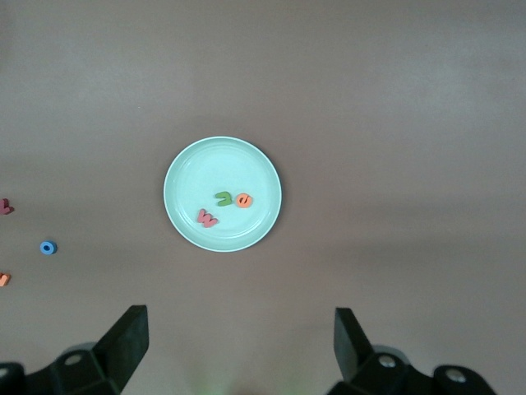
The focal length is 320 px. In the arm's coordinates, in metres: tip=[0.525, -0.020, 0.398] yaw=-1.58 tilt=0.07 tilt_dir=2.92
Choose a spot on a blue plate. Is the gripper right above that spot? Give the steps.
Blue plate: pixel (214, 164)
Spot straight below the gripper: (259, 190)
Offset right in the picture ≈ -0.075 m
Offset up in the picture ≈ 0.046 m
Picture right, in the arm's axes = (cos(yaw), sin(yaw)) = (cos(-1.58), sin(-1.58)) = (-0.009, -1.000)
Picture up, in the arm's axes = (-sin(yaw), cos(yaw)) = (1.000, -0.009)
Move = offset right · picture right + offset up · picture up = -0.075 · (-0.009, -1.000) + 0.046 · (1.000, -0.009) = (0.047, 0.075) m
Goal = tip + move = (0.525, -0.020) + (0.047, 0.075) = (0.572, 0.055) m
Length of the move = √(0.047² + 0.075²) = 0.089 m
Lined up (within 0.02 m)? 0.089 ≥ 0.02, so no
